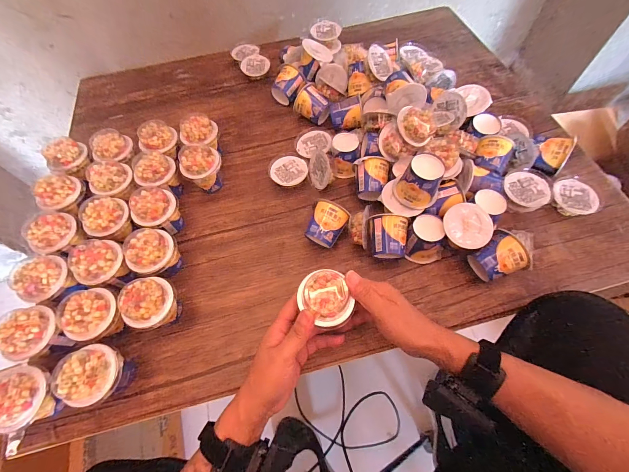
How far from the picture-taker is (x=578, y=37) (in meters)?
0.828

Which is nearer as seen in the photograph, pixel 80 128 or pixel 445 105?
pixel 445 105

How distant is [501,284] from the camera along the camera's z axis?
443 mm

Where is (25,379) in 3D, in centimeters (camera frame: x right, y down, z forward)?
(-35.0, 17.4, 35.4)

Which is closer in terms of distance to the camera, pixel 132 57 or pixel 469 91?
pixel 469 91

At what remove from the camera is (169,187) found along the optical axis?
501 millimetres

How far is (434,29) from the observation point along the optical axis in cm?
76.7

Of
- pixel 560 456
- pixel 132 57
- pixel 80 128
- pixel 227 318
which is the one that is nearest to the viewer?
pixel 560 456

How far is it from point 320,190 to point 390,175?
13.1 centimetres

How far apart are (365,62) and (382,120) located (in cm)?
15.6

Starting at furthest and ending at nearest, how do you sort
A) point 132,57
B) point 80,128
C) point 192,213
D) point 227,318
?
point 132,57 > point 80,128 > point 192,213 > point 227,318

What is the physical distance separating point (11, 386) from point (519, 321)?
0.632m

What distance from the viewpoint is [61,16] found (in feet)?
2.170

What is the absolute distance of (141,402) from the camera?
401 mm

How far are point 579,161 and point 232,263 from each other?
670 mm

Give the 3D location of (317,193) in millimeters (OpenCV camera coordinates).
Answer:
(5, -79, 542)

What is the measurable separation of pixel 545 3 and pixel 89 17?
1252mm

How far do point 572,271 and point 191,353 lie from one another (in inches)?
23.35

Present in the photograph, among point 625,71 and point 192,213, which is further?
point 625,71

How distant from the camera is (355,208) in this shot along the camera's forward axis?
20.59 inches

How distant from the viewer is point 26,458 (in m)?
0.600

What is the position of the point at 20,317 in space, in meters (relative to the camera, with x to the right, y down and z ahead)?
(-0.381, 0.106, 0.379)

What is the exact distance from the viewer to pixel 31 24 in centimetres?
65.7
